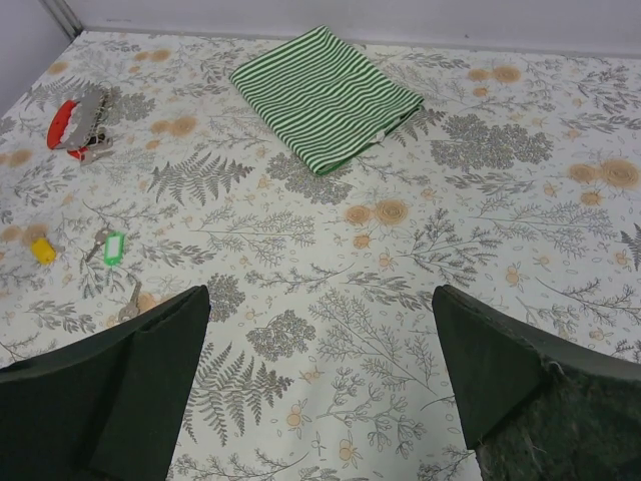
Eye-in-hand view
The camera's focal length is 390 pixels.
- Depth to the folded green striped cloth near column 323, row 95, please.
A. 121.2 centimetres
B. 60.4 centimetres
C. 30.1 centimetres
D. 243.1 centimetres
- B
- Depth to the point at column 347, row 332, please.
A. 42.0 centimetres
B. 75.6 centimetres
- A
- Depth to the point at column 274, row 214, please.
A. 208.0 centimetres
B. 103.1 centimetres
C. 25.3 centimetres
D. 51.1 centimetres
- D
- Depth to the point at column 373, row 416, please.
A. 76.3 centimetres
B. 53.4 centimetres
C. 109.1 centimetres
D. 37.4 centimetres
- D
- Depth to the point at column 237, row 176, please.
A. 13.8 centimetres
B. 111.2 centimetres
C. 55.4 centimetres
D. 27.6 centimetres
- C
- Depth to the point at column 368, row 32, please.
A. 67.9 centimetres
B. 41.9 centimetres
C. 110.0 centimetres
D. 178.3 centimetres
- A
